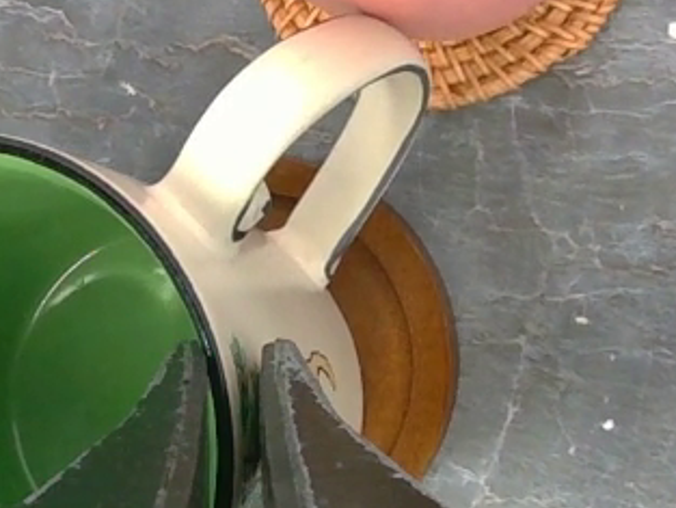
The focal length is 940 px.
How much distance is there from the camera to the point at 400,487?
8.8 cm

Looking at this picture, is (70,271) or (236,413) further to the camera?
(70,271)

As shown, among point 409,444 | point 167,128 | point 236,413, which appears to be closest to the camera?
point 236,413

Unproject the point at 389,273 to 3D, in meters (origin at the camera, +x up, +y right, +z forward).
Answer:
(-0.005, 0.013, 0.245)

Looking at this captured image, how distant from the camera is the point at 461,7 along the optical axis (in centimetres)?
18.5

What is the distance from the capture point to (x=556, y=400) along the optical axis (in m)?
0.238

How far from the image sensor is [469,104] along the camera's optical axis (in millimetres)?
245

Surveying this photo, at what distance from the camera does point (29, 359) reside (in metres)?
0.200

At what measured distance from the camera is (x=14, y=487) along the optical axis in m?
0.200

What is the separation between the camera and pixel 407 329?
0.242 metres

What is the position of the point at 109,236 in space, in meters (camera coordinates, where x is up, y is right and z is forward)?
(0.004, -0.048, 0.190)

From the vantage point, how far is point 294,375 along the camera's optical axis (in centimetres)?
12.6

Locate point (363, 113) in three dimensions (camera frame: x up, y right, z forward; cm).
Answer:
(3.1, 0.5, 20.8)

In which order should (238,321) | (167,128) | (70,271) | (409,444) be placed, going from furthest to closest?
(167,128) → (409,444) → (70,271) → (238,321)

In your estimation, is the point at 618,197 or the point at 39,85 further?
the point at 39,85

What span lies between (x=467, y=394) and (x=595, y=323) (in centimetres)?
3.6

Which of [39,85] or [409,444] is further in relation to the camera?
[39,85]

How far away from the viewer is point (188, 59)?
26.7 centimetres

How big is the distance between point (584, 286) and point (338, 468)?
0.157 m

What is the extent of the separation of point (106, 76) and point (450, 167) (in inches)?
4.20

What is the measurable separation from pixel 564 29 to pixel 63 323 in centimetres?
13.9
